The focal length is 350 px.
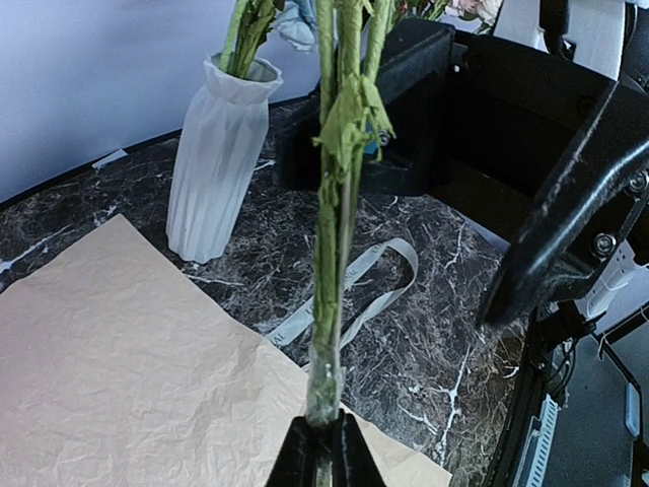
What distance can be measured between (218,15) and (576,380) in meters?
0.955

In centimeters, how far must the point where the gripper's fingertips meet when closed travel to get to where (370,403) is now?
32.5

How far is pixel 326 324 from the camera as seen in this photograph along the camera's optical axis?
0.246 feet

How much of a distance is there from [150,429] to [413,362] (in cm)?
33.6

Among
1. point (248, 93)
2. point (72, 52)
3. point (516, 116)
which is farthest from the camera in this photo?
point (72, 52)

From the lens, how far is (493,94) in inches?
4.01

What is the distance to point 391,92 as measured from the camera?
0.305ft

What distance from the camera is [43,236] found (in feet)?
1.100

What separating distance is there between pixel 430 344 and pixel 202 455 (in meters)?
0.343

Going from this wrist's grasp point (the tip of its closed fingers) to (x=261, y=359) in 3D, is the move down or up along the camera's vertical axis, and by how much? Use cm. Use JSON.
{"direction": "down", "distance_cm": 6.8}

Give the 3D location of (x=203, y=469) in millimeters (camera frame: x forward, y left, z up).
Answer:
(265, 104, -208)

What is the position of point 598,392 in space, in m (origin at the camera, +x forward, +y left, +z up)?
(0.563, -0.649, -0.338)

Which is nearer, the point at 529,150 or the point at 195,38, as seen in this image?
the point at 529,150

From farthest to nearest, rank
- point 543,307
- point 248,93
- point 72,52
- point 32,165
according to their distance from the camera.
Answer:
point 543,307 → point 32,165 → point 72,52 → point 248,93

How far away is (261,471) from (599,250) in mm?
326

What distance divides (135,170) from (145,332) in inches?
9.88

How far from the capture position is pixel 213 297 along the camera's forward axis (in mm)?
391

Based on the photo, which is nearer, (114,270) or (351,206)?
(351,206)

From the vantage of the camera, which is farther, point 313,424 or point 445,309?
point 445,309

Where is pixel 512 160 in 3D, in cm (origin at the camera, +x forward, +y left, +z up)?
(10.8, -7.0, 3.0)

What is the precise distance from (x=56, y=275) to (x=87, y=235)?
6.7 centimetres

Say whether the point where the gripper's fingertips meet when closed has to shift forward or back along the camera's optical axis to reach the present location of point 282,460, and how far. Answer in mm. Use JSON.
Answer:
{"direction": "back", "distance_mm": 26}

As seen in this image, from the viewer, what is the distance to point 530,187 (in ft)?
0.353

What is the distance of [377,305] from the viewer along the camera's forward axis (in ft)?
1.573

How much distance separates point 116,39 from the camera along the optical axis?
1.109 feet

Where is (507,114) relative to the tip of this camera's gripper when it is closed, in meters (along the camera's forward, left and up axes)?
(0.010, -0.064, 0.099)

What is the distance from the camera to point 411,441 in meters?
0.367
